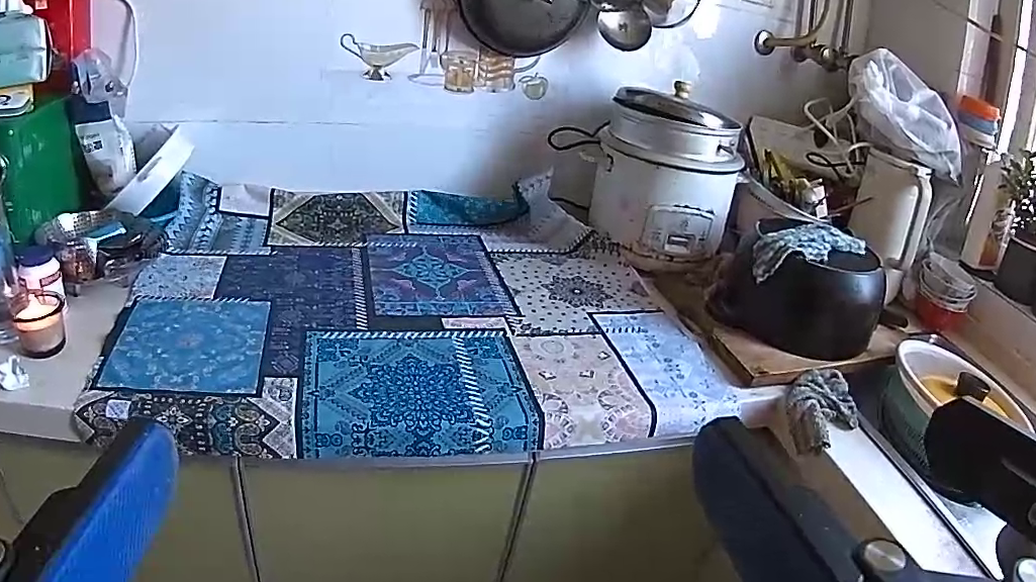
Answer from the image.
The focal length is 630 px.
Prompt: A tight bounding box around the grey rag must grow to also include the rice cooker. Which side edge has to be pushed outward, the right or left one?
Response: left

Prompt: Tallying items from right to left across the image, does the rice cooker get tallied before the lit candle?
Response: yes

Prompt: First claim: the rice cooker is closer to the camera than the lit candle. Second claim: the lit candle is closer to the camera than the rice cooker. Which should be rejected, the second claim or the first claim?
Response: the first claim

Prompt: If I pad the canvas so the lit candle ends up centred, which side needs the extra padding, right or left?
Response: left

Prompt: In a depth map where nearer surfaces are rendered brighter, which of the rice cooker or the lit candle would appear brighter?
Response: the lit candle

